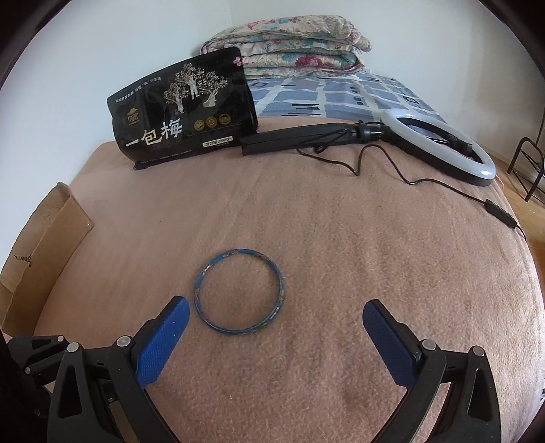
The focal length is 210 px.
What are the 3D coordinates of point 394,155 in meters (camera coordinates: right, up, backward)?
(0.172, 0.116, -0.247)

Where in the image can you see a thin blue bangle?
[239, 290]

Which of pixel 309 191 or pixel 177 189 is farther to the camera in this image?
pixel 177 189

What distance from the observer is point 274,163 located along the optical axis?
251 millimetres

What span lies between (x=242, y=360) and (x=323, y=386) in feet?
0.18

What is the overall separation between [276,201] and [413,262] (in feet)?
0.46

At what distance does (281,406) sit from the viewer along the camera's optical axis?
0.320 ft

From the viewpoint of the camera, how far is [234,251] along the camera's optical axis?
0.566ft

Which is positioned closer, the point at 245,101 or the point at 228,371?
the point at 228,371

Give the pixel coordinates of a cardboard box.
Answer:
[41, 252]

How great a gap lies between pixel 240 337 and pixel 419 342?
10.9 cm

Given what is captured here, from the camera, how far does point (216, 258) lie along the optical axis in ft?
0.56

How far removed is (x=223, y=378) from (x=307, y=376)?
0.177 feet

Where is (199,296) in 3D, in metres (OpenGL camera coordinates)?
(-0.058, -0.046, -0.151)

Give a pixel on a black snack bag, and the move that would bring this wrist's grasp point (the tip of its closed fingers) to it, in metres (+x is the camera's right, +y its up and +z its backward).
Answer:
[184,112], offset (-0.131, 0.216, -0.116)

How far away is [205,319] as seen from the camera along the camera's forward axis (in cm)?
13.7

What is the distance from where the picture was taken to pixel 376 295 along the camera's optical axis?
0.445 ft

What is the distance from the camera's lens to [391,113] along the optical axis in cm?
29.6

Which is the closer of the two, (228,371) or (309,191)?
(228,371)

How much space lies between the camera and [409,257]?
15.1 cm
